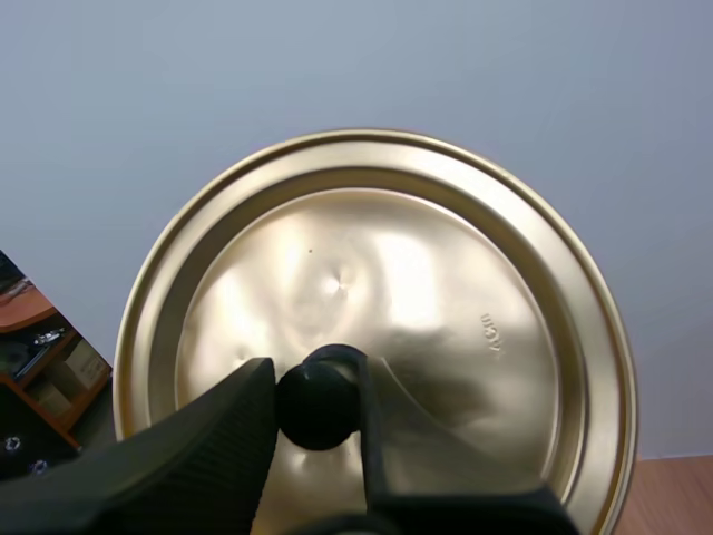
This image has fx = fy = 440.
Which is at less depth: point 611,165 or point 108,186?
Point 611,165, I think.
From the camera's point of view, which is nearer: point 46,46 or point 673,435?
Point 46,46 is nearer.
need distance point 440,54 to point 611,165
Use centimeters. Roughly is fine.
Around 16cm, point to point.
